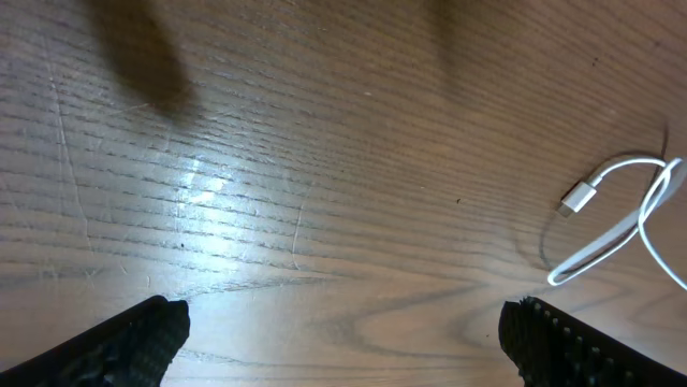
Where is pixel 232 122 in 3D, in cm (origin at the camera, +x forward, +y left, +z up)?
(12.9, 4.2, 2.7)

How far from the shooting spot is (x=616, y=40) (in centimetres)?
16.6

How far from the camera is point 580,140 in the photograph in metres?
0.194

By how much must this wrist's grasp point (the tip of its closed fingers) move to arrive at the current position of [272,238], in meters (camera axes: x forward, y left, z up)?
(0.067, 0.033, 0.013)

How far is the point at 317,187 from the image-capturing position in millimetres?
155

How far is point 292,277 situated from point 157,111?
10.0 centimetres

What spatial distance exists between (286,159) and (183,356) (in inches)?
4.88

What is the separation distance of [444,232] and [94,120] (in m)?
0.168

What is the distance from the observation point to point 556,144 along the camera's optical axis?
18.9cm

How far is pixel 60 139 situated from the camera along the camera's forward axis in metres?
0.114

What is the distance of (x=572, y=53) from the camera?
0.529 ft

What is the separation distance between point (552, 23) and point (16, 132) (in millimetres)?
206

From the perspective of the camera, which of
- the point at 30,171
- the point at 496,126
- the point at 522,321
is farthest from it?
the point at 496,126

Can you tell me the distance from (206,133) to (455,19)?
10.5 centimetres

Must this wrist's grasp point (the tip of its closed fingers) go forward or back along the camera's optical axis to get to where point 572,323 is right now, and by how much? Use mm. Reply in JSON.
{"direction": "back", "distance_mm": 19}

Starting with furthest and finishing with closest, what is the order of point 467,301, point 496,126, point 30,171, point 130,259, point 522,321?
1. point 467,301
2. point 496,126
3. point 130,259
4. point 30,171
5. point 522,321

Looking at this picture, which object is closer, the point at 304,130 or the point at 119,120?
the point at 119,120

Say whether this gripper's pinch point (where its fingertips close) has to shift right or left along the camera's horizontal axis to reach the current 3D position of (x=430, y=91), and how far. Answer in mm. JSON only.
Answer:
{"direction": "right", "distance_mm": 37}

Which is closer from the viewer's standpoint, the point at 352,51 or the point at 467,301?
the point at 352,51

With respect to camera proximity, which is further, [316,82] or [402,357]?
[402,357]

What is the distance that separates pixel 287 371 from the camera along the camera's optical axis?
0.218 meters

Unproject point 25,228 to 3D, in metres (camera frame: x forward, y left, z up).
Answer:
(0.125, 0.116, -0.012)

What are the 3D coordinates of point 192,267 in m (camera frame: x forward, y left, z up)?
(0.156, 0.069, -0.033)

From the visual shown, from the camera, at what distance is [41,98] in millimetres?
107

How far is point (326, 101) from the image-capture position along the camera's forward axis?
137mm

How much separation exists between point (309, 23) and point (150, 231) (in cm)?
10.2

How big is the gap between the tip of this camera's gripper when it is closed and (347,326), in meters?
0.127
